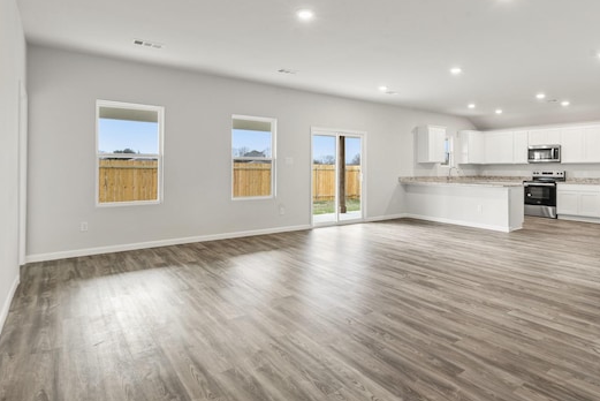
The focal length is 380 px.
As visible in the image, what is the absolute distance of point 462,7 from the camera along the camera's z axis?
3.33 m

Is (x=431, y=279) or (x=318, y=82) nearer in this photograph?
(x=431, y=279)

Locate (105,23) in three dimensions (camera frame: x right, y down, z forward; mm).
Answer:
(-2020, -1852, 4062)

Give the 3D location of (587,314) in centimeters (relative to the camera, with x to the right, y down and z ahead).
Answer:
(231, 91, 287)

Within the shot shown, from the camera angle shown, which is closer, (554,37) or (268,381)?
(268,381)

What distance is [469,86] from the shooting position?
21.2 feet

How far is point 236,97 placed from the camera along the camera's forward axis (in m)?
6.36

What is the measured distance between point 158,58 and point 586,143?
8950 millimetres

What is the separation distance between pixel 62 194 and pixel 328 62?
12.8ft

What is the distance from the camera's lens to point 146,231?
224 inches

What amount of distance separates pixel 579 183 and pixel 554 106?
1.86 meters

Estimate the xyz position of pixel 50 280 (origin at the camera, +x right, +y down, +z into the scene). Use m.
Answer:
(-2.58, 0.83, 4.14)

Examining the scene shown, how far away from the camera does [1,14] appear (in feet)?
9.34

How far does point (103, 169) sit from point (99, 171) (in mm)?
49

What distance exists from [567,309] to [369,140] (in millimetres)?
5687

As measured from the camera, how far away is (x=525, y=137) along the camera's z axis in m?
9.24

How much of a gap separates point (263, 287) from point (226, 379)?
5.38 ft

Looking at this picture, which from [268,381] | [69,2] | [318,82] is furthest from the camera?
[318,82]

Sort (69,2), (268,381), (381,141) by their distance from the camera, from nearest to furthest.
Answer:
1. (268,381)
2. (69,2)
3. (381,141)

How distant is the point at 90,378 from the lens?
220 cm

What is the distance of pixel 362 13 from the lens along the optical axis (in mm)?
3565

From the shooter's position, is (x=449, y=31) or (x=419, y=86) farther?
(x=419, y=86)

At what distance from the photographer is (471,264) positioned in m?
4.49
